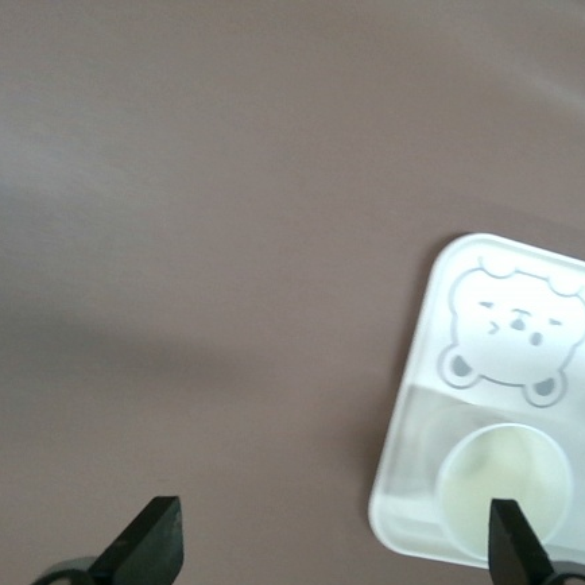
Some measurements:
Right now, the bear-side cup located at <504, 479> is 22 cm from the gripper tips.
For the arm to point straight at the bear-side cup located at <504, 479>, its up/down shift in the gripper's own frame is 6 cm down.
